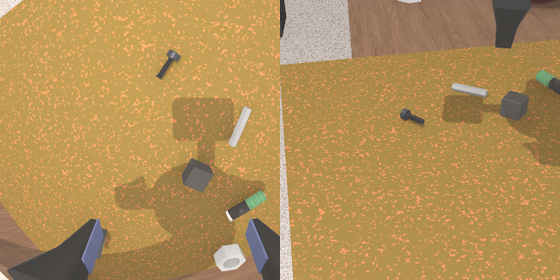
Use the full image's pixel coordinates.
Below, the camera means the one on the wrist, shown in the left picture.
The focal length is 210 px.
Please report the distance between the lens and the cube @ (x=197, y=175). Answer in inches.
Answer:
Maybe 7.2 in.
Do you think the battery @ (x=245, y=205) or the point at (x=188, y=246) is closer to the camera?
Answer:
The battery @ (x=245, y=205), by the look of it.
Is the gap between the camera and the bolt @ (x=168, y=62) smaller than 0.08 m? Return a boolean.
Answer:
false
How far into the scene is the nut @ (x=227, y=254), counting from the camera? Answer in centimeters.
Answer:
The depth is 22.7 cm.
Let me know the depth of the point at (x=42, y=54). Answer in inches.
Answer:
7.1 in.
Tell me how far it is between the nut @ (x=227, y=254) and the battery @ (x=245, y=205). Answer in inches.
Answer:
Looks like 3.3 in.
